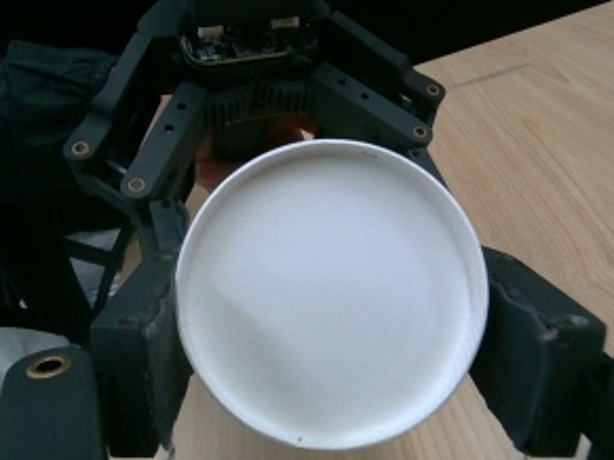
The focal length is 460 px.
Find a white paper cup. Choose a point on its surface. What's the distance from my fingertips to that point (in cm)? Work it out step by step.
Where the fingertips would meet: pixel (324, 279), depth ≈ 11.2 cm
White paper cup: pixel (334, 279), depth ≈ 8.3 cm
Ahead = object depth - fingertip depth = 8.3 - 11.2 = -2.9 cm
Right of the fingertips ≈ 0.0 cm
Down from the fingertips ≈ -0.2 cm
Straight-line distance = √(ahead² + right² + down²) = √((-2.9)² + 0.0² + (-0.2)²) = 2.9 cm
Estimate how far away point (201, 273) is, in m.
0.083
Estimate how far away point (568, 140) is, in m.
0.333
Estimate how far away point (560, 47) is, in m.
0.431
